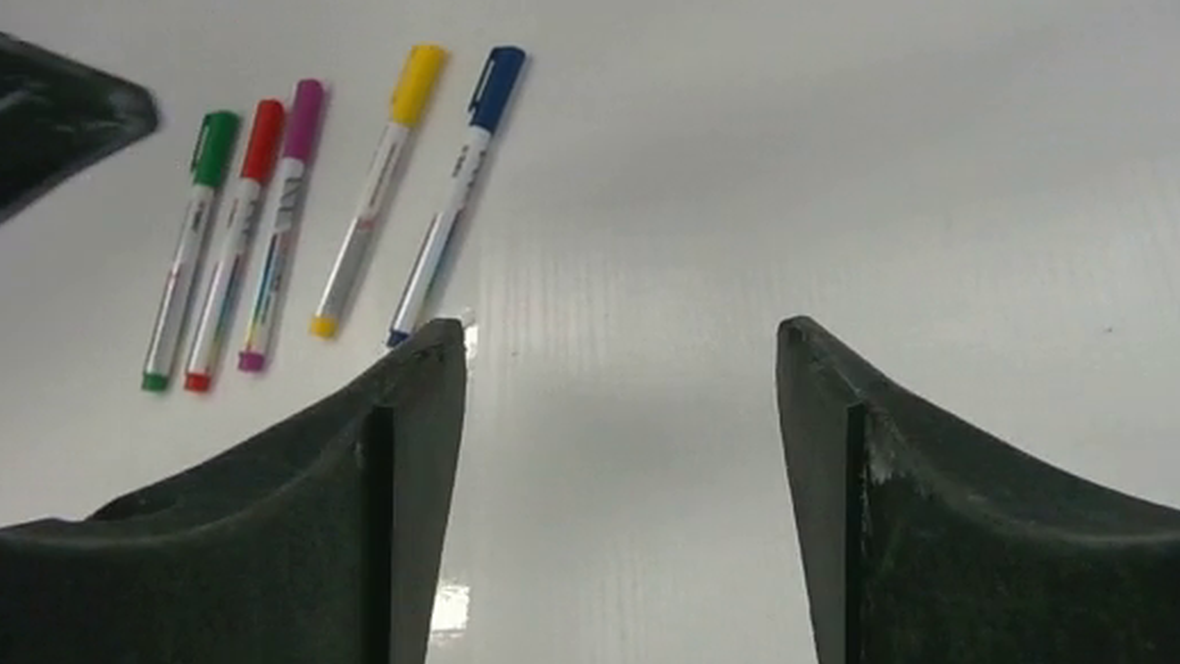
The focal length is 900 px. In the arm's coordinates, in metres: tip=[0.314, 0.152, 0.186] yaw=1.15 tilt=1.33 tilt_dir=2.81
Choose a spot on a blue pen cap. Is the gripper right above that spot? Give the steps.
Blue pen cap: at (503, 67)
Where the gripper would land: (811, 488)
Error right in the image ≈ -0.114 m
Error up in the image ≈ 0.184 m
Image right, in the arm's axes = (cos(yaw), sin(yaw)) = (cos(1.15), sin(1.15)) = (0.408, 0.913)
Image up, in the arm's axes = (-sin(yaw), cos(yaw)) = (-0.913, 0.408)
Move = error right × image right + error up × image up = -0.114 × (0.408, 0.913) + 0.184 × (-0.913, 0.408) = (-0.215, -0.029) m
New position = tip + move = (0.314, 0.152) + (-0.215, -0.029) = (0.099, 0.123) m
Distance to move = √((-0.215)² + (-0.029)²) = 0.217 m
Lined up (within 0.02 m)? 0.217 ≥ 0.02, so no
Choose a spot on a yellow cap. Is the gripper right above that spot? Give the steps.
Yellow cap: at (421, 67)
Where the gripper would land: (811, 488)
Error right in the image ≈ -0.156 m
Error up in the image ≈ 0.194 m
Image right, in the arm's axes = (cos(yaw), sin(yaw)) = (cos(1.15), sin(1.15)) = (0.408, 0.913)
Image up, in the arm's axes = (-sin(yaw), cos(yaw)) = (-0.913, 0.408)
Move = error right × image right + error up × image up = -0.156 × (0.408, 0.913) + 0.194 × (-0.913, 0.408) = (-0.241, -0.063) m
New position = tip + move = (0.314, 0.152) + (-0.241, -0.063) = (0.073, 0.089) m
Distance to move = √((-0.241)² + (-0.063)²) = 0.249 m
Lined up (within 0.02 m)? 0.249 ≥ 0.02, so no
